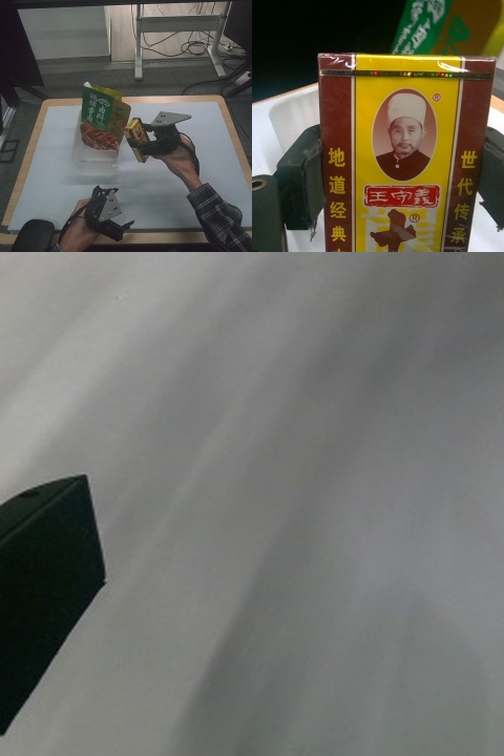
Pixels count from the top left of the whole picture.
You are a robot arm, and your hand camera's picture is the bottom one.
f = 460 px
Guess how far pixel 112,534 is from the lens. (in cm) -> 15.9
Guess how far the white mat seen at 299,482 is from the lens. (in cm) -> 15.1
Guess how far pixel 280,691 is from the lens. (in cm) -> 11.8
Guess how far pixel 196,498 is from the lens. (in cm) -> 15.7
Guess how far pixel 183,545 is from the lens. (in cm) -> 14.9
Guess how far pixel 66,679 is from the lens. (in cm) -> 13.6
